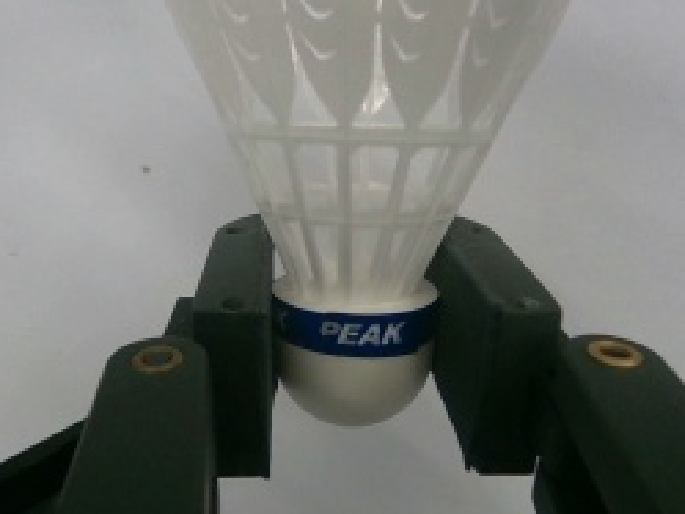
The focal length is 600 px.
How far is the point at 680,81 located from the point at 287,457 (centimetres)? Number only. -> 16.0
is the point at 336,75 behind the point at 287,457 depth-wise
Write 1 for yes and 0 for no. -> 0
Which one is farther, camera-wise: the point at 356,311 or the point at 9,336? -> point at 9,336
Is the gap between the camera and the point at 680,81 smaller than 9 centimeters? Write 1 for yes and 0 for no. -> 0
